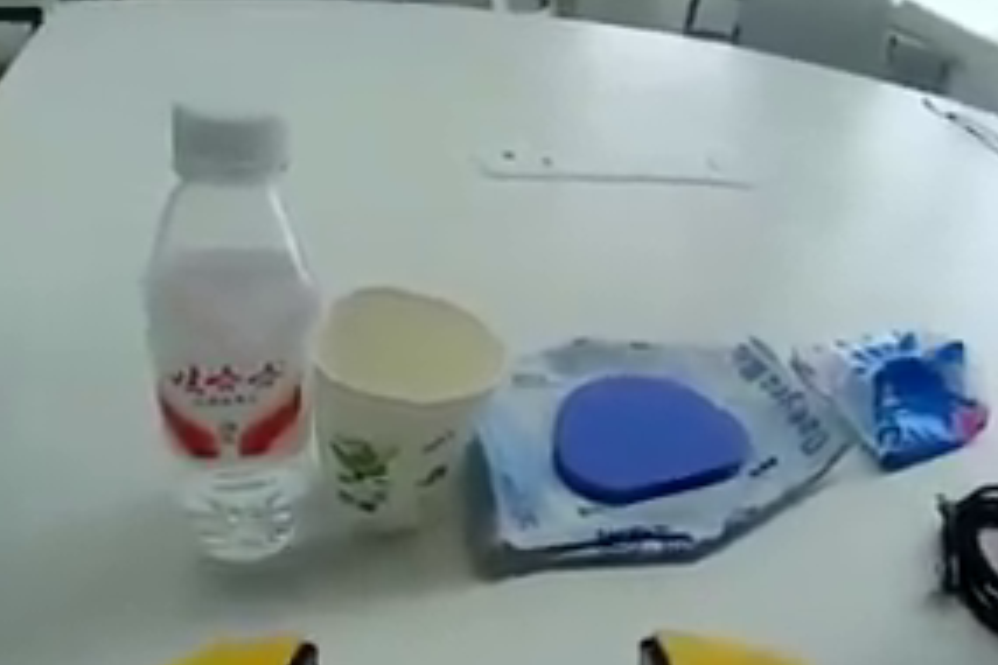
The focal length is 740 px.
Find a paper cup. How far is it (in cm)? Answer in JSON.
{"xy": [407, 372], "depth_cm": 27.7}
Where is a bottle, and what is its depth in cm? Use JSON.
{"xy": [229, 285], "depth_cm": 19.9}
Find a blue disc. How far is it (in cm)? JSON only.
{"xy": [635, 435], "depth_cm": 35.2}
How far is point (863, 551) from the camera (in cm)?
32.5
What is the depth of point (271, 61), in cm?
74.2
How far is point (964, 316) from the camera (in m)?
0.566
